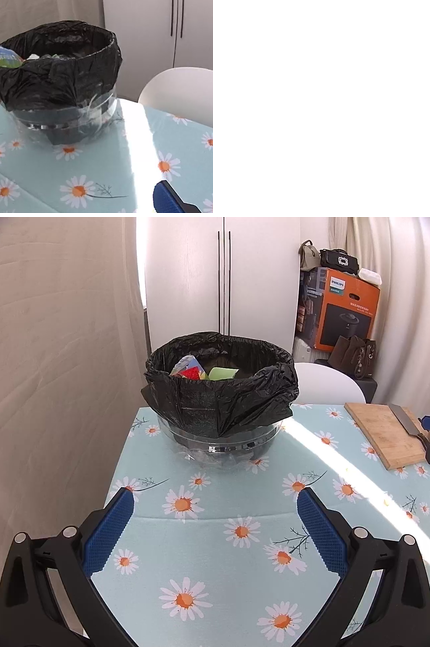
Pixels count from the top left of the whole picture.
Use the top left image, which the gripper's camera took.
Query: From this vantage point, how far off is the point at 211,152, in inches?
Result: 14.9 inches.
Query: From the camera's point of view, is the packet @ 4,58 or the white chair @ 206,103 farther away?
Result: The white chair.
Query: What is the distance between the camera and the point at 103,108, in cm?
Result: 36.1 centimetres.
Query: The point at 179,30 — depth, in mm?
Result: 1182 millimetres.
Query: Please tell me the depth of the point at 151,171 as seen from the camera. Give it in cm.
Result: 35.1 centimetres.
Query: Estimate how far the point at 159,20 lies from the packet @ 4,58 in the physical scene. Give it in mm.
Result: 1128 millimetres.
